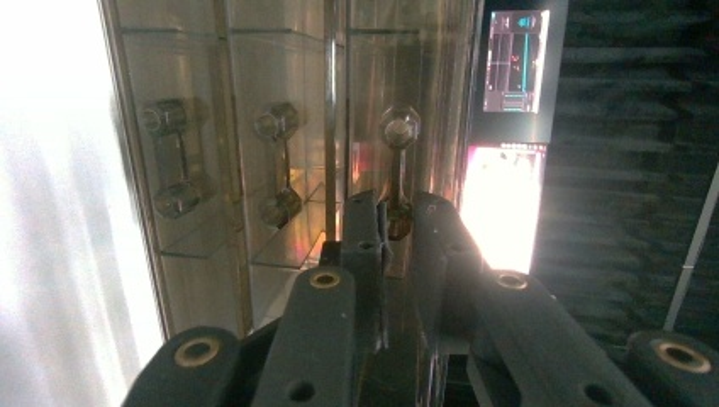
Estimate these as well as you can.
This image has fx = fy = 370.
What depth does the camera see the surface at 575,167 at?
1.86 metres.
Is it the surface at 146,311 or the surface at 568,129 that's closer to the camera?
The surface at 146,311.
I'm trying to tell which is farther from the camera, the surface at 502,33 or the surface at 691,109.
The surface at 691,109.
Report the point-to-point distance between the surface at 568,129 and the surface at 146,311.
2.04 metres.
